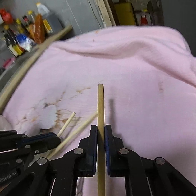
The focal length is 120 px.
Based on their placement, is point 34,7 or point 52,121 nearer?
point 52,121

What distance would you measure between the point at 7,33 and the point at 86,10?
60.4cm

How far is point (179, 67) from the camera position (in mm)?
139

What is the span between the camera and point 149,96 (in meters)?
0.153

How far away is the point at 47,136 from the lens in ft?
0.484

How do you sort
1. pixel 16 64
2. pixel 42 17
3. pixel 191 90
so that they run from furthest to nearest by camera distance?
pixel 16 64 > pixel 42 17 > pixel 191 90

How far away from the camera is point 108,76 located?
0.690 ft

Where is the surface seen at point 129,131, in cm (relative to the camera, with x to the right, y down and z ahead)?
(3.8, 4.0, 13.6)

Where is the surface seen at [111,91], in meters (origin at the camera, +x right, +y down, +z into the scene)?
(0.022, -0.010, 0.187)

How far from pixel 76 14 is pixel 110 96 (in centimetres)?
64.1

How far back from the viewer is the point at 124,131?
13.9cm

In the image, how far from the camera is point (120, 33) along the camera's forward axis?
25.6 cm

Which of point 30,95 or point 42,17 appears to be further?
point 42,17

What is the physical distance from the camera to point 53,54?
1.166 feet

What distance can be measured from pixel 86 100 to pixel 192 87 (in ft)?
0.559

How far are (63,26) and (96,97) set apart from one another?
27.24 inches

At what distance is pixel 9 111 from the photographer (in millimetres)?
275

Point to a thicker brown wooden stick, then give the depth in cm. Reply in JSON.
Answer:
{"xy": [100, 101], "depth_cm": 13.8}
